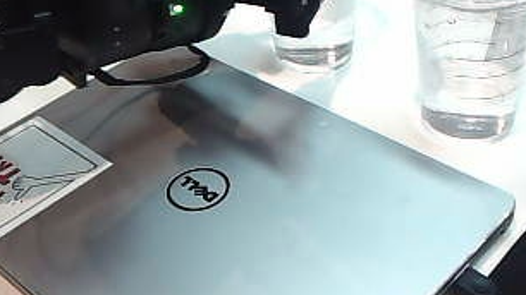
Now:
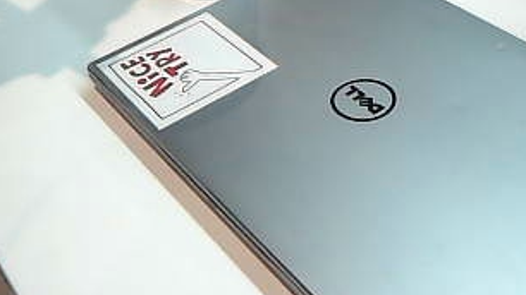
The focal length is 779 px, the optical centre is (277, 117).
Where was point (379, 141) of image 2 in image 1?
[214, 228]
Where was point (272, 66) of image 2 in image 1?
[107, 164]
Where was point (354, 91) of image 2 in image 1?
[189, 181]
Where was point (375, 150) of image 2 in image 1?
[211, 237]
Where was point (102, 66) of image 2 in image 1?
out of view
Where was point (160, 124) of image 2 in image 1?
out of view
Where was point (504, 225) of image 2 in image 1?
out of view
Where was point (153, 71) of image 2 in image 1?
out of view
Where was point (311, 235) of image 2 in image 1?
out of view
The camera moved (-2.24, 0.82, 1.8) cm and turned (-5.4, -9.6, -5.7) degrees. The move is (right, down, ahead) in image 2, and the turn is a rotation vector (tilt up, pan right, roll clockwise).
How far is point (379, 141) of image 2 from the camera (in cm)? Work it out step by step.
Match in image 1: (214, 228)
Lens distortion: small
Without the rotation = (214, 228) rotated by (5.4, 9.6, 5.7) degrees = (338, 154)
Parallax in x = 338 - 379 = -41 px
Pixels from centre = 338 - 277 = 61 px
Depth = (focal length × move right - pixels from centre × move ahead) / parallax = (779 × (-2.24) - 61 × 1.8) / (-41) = (-1744.96 - 109.8) / (-41) = -1854.76 / (-41) = 45.2 cm
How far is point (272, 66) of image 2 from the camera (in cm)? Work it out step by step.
Match in image 1: (107, 164)
Lens distortion: small
Without the rotation = (107, 164) rotated by (5.4, 9.6, 5.7) degrees = (240, 80)
Parallax in x = 240 - 272 = -32 px
Pixels from centre = 240 - 277 = -37 px
Depth = (focal length × move right - pixels from centre × move ahead) / parallax = (779 × (-2.24) - (-37) × 1.8) / (-32) = (-1744.96 - (-66.6)) / (-32) = -1678.36 / (-32) = 52.4 cm
